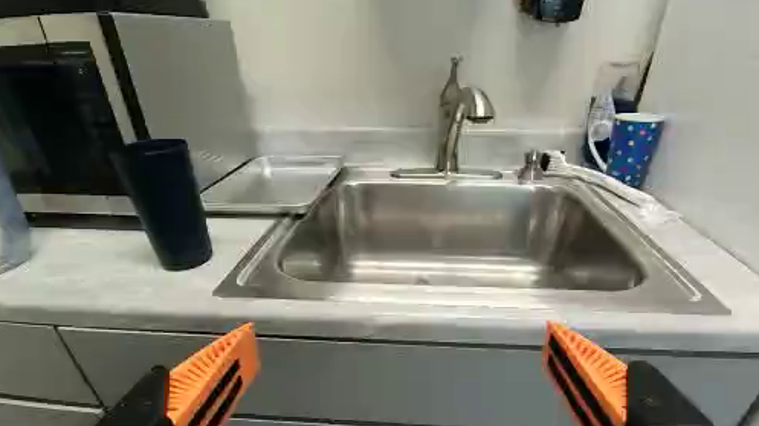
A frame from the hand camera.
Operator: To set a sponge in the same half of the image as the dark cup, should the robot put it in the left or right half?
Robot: left
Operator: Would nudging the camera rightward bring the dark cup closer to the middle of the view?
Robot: no
